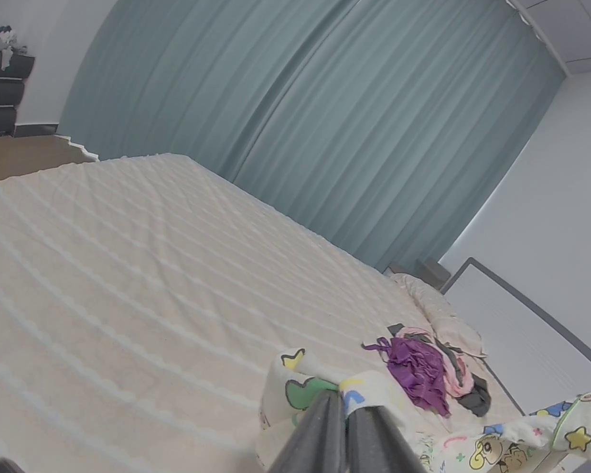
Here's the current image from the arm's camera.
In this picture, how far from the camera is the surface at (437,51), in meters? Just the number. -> 1.343
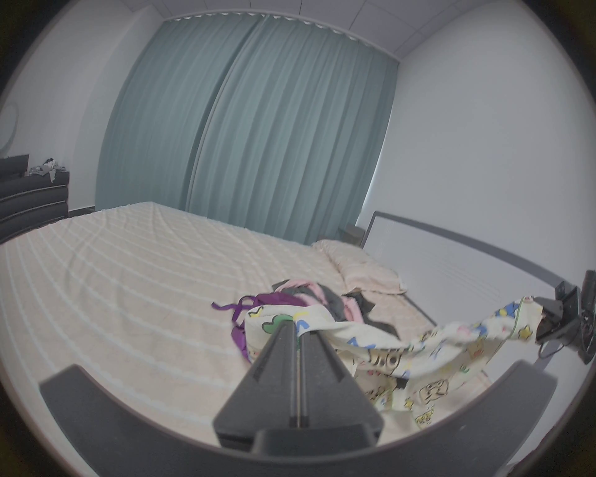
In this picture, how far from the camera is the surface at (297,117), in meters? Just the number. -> 1.294
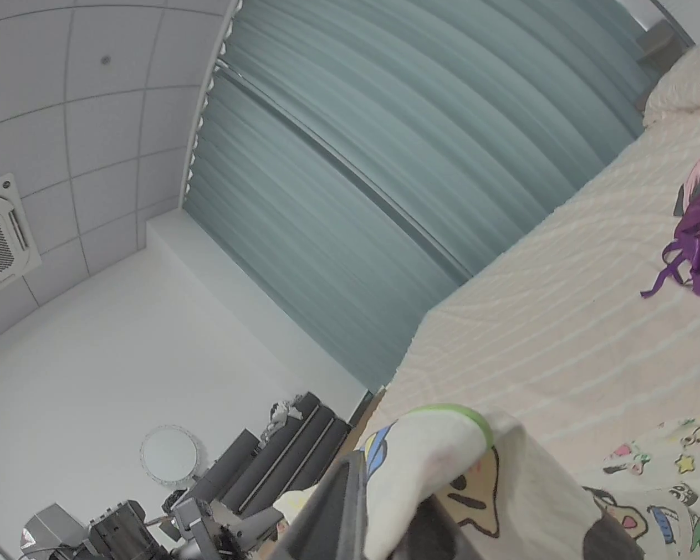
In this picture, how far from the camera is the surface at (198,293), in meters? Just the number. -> 2.667
